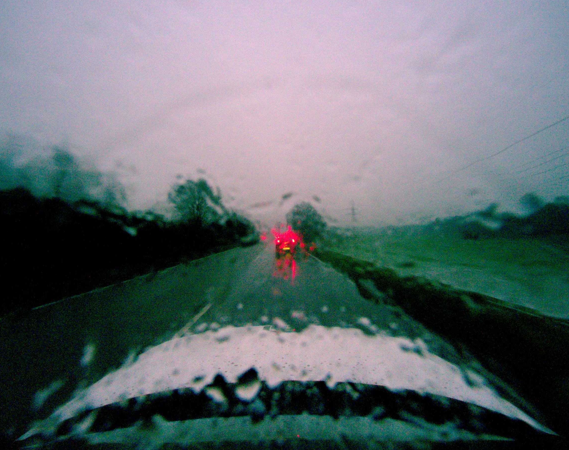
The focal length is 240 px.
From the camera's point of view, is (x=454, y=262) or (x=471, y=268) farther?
(x=454, y=262)

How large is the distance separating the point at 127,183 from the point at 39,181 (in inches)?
181

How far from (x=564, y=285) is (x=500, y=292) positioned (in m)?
6.40

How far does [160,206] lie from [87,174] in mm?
16883

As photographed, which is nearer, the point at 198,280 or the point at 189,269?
the point at 198,280

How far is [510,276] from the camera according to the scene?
908 inches

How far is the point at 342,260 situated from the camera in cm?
1359

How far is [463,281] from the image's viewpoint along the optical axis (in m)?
21.1

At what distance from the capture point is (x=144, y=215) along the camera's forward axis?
2062 centimetres

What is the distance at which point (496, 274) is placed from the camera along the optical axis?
2428 cm

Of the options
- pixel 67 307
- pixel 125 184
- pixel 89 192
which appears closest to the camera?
pixel 67 307

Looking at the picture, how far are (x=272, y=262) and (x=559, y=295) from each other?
62.4 ft

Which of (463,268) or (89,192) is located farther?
(463,268)

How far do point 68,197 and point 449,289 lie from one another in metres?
26.3

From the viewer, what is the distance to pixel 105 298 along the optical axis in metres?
6.00

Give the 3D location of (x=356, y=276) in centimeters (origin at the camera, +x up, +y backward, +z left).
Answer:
(-178, -842, -248)

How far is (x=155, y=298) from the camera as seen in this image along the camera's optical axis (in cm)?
587

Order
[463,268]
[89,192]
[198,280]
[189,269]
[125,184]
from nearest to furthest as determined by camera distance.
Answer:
[198,280] → [189,269] → [89,192] → [125,184] → [463,268]

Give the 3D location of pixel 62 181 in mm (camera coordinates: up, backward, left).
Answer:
(2625, -14739, 13665)

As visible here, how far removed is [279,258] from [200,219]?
2063 cm

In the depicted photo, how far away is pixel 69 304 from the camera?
5544 mm

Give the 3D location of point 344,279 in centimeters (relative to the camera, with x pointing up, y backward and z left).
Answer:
(-190, -856, -211)

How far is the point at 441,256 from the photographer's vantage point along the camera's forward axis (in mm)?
41676
